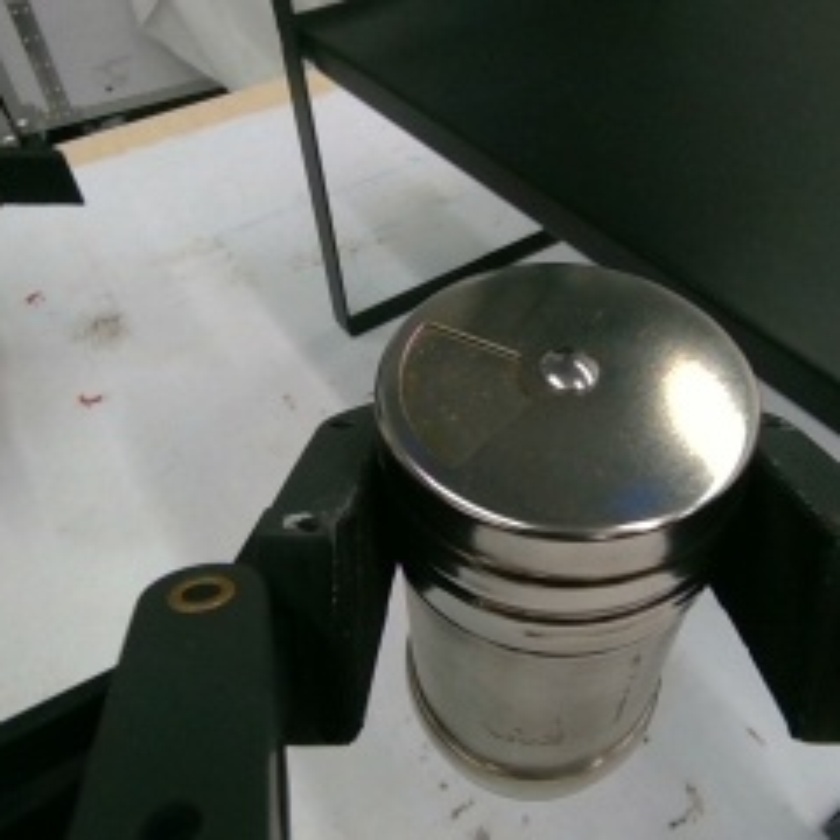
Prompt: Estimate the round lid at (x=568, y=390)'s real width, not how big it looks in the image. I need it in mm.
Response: about 37 millimetres

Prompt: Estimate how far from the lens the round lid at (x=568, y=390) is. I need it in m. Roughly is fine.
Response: about 0.07 metres

